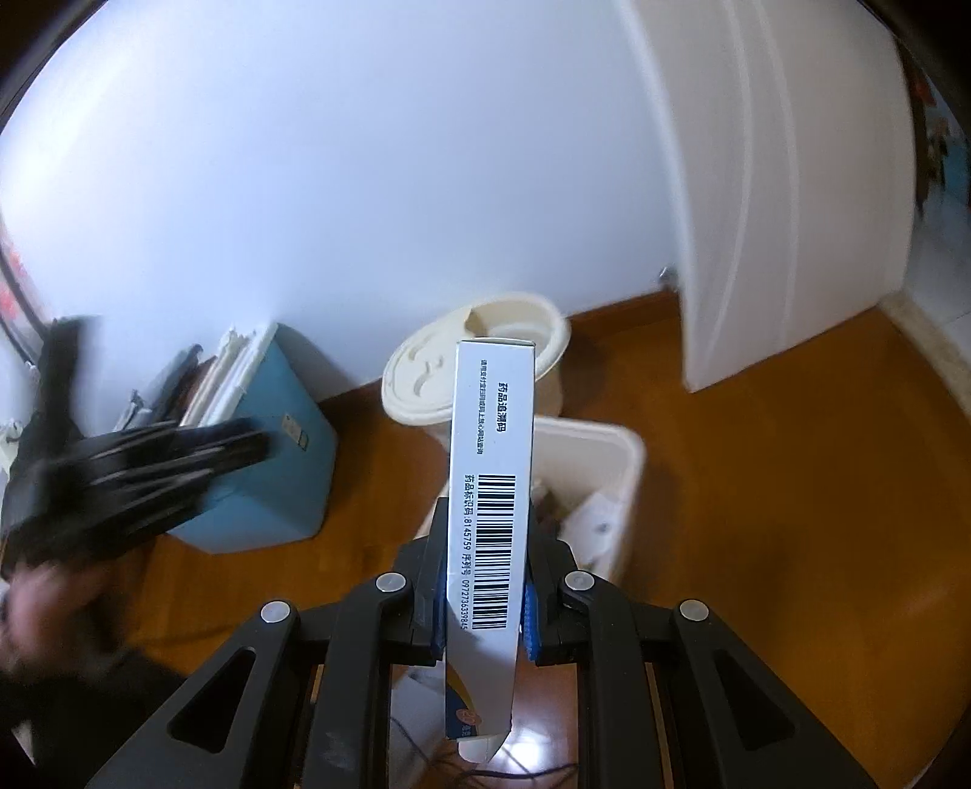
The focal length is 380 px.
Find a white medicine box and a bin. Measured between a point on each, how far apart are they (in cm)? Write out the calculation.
White medicine box: pixel (493, 474), depth ≈ 8.2 cm
Bin: pixel (613, 462), depth ≈ 42.3 cm
Gap across the image ≈ 15.9 cm
Depth gap = 42.3 - 8.2 = 34.1 cm
Straight-line distance = √(gap across the image² + depth gap²) = √(15.9² + 34.1²) = 37.6 cm
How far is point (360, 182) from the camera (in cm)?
61.5
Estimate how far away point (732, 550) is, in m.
0.464
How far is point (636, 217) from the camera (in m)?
0.688
